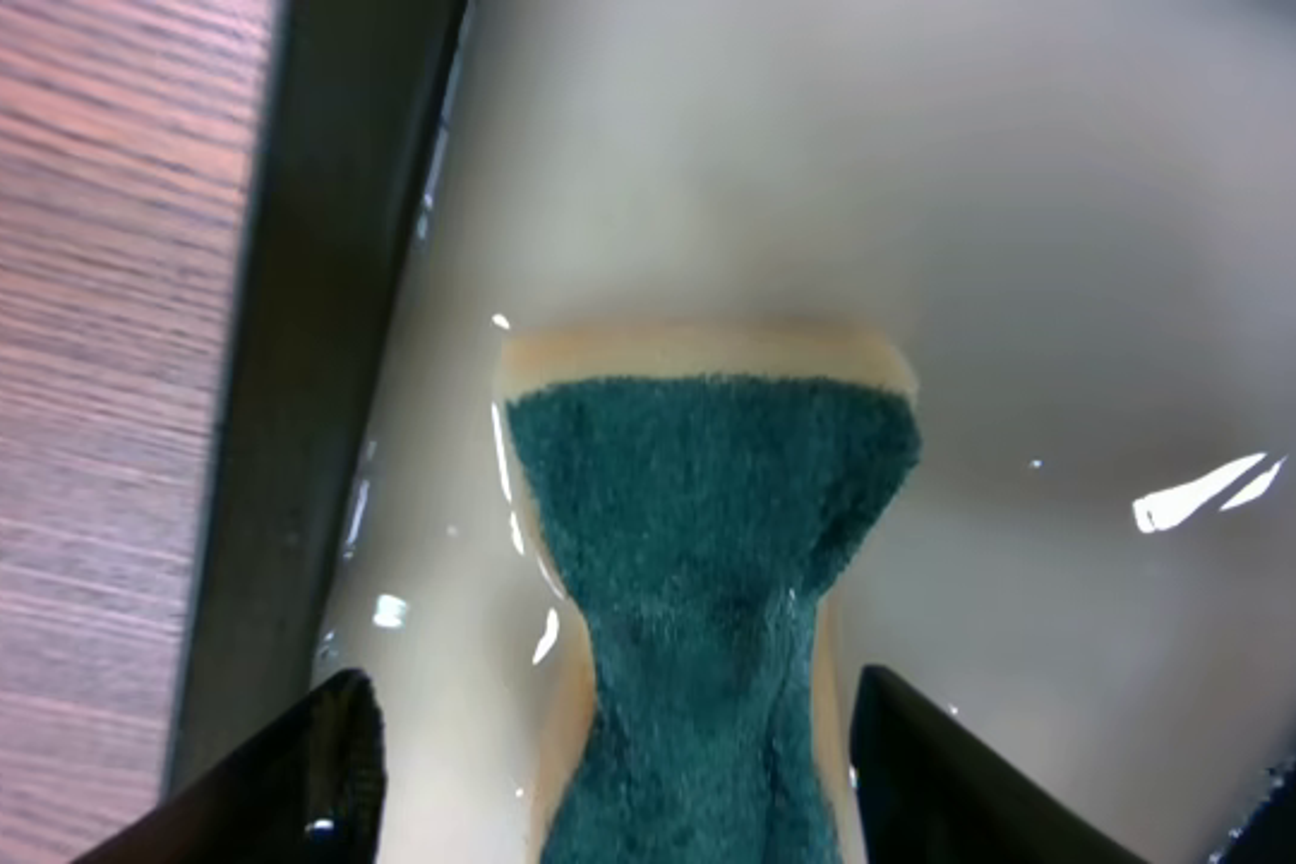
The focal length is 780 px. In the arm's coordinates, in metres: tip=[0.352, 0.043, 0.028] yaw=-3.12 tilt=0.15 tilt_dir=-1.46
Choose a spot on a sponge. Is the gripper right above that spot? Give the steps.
Sponge: at (716, 442)
Where the gripper would land: (611, 664)
Error right in the image ≈ 0.012 m
Error up in the image ≈ 0.032 m
Image right, in the arm's axes = (cos(yaw), sin(yaw)) = (cos(-3.12), sin(-3.12)) = (-1.000, -0.022)
Image up, in the arm's axes = (-sin(yaw), cos(yaw)) = (0.022, -1.000)
Move = error right × image right + error up × image up = 0.012 × (-1.000, -0.022) + 0.032 × (0.022, -1.000) = (-0.011, -0.032) m
Goal = tip + move = (0.352, 0.043) + (-0.011, -0.032) = (0.341, 0.011) m
Length of the move = √((-0.011)² + (-0.032)²) = 0.034 m
Lined up (within 0.02 m)? 0.034 ≥ 0.02, so no
